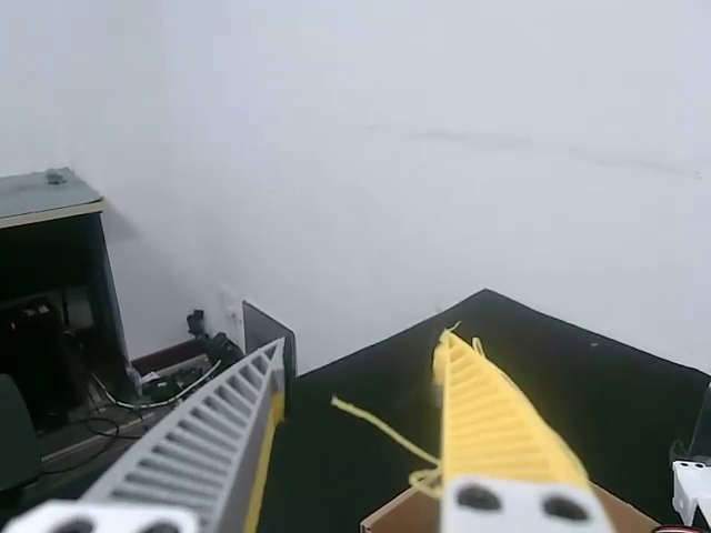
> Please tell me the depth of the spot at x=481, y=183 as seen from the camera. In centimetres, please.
Estimated at 71.2 cm.
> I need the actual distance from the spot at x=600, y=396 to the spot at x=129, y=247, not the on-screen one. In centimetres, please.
About 144.0 cm, straight-line.
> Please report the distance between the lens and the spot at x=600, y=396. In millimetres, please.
572 mm from the camera.
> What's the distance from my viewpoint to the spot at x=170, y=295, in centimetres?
Roughly 170.7 cm from the viewpoint.
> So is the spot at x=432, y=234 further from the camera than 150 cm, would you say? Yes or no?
no
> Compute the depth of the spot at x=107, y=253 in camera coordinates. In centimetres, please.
160.5 cm.
